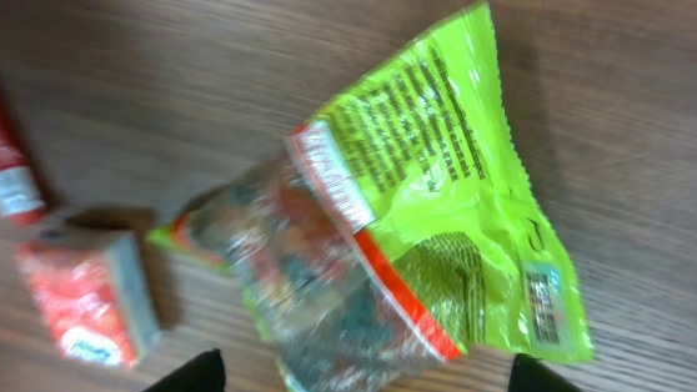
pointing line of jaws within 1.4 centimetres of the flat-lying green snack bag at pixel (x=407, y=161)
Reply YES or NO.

NO

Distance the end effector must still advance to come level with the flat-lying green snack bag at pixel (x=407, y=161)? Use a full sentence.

Only counting the approach direction, the flat-lying green snack bag at pixel (x=407, y=161) is forward of the fingertip plane by 2.7 inches.

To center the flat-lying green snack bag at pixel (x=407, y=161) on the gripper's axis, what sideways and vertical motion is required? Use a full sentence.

Move the gripper 0.6 inches to the right and 1.2 inches up.

